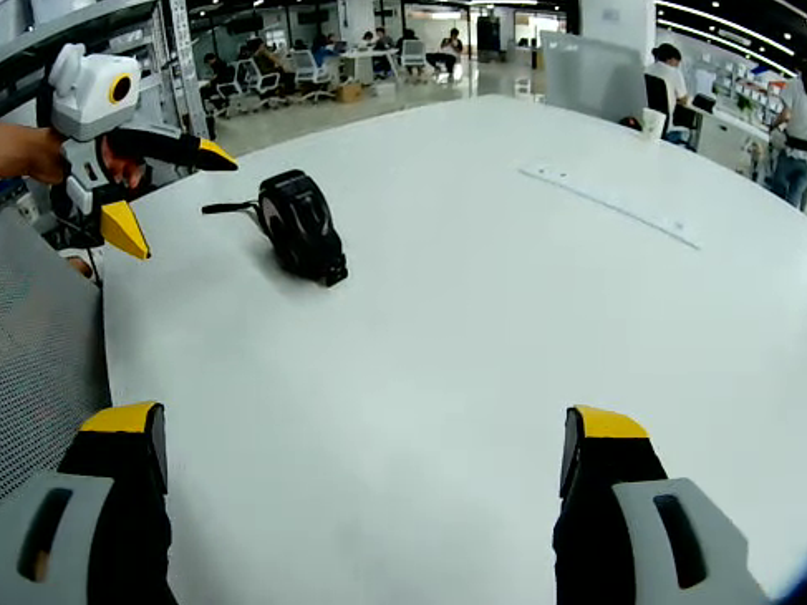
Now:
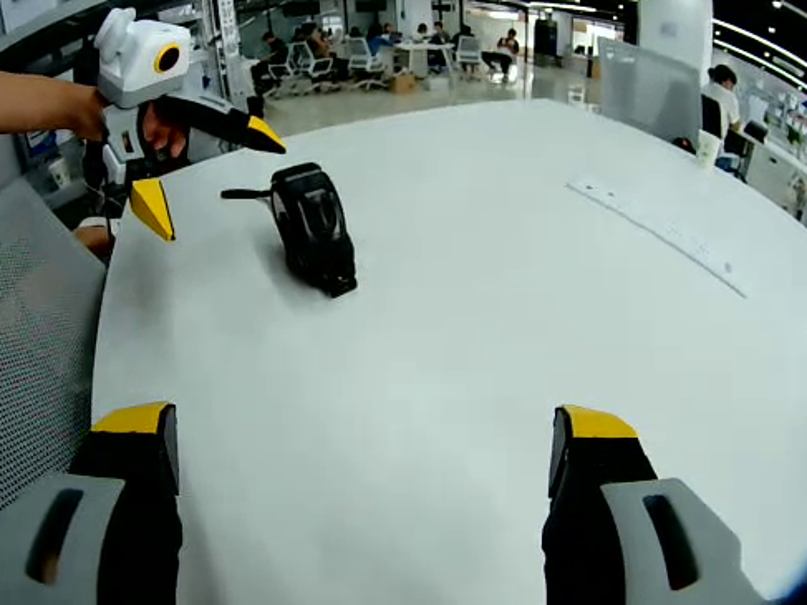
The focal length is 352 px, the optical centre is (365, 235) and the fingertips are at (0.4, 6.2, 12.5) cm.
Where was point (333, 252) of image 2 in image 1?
[324, 246]
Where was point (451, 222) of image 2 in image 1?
[422, 215]
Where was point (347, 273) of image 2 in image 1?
[338, 264]
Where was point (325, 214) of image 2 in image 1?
[316, 212]
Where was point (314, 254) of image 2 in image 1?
[308, 248]
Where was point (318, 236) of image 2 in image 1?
[311, 232]
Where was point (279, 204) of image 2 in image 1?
[270, 209]
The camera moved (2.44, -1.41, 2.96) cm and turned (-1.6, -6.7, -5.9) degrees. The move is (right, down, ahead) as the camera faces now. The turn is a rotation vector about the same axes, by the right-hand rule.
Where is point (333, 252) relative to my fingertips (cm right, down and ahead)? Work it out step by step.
In image 1: (324, 246)
Lens distortion: small
Corrected for the turn = (324, 246) rotated by (1.6, 6.7, 5.9) degrees = (365, 234)
Disparity in x = 365 - 333 = 32 px
Pixels from centre = 365 - 365 = 0 px
Depth = (focal length * move right - pixels from centre * move ahead) / disparity = (352 * 2.44 - 0 * 2.96) / 32 = (858.88 - 0) / 32 = 858.88 / 32 = 26.8 cm
Right of the camera = (x - centre x) * depth / focal length = (333 - 365) * 26.8 / 352 = -2.4 cm
Down from the camera = (y - centre y) * depth / focal length = (252 - 235) * 26.8 / 352 = 1.3 cm
Offset = (right, down, depth) - fingertips = (-2.4, 1.3, 26.8) - (0.4, 6.2, 12.5) = (-2.8, -4.9, 14.3) cm
Is that point where the fingertips would close? no
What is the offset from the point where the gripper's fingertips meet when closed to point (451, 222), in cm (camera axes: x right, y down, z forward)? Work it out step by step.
In image 1: (422, 215)
Lens distortion: too large to triangulate
Estimated depth: about 35.5 cm
Right of the camera = (x - centre x) * depth / focal length = (451 - 365) * 35.5 / 352 = 8.7 cm
Down from the camera = (y - centre y) * depth / focal length = (222 - 235) * 35.5 / 352 = -1.3 cm
Offset = (right, down, depth) - fingertips = (8.7, -1.3, 35.5) - (0.4, 6.2, 12.5) = (8.3, -7.5, 23.0) cm
Is that point where the fingertips would close? no
